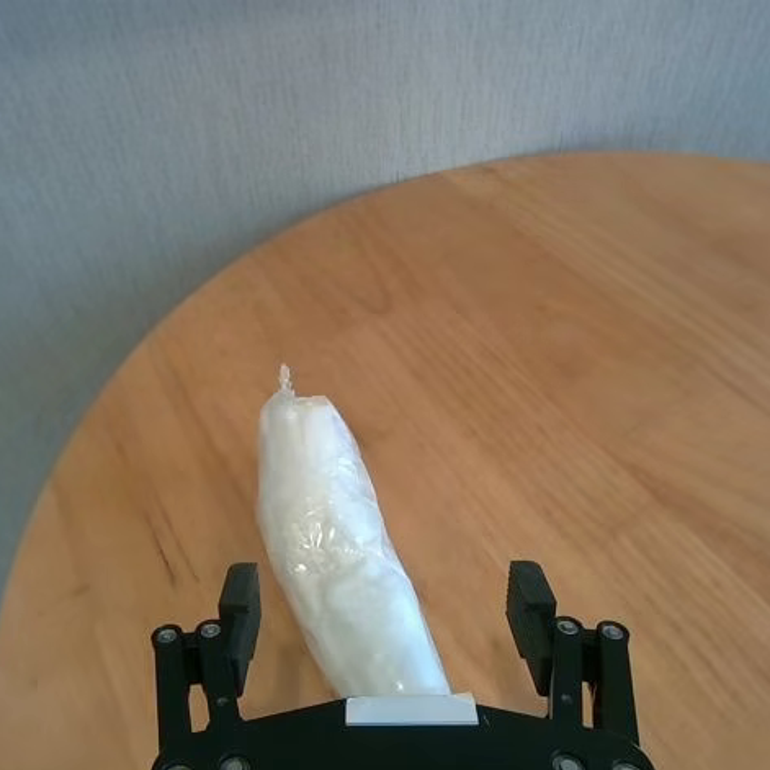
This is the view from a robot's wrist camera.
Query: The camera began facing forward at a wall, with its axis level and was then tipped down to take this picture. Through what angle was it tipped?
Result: Roughly 48°.
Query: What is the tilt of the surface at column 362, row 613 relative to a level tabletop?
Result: Roughly 9°.
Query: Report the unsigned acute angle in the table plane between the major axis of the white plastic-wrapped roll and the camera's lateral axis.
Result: Roughly 70°.
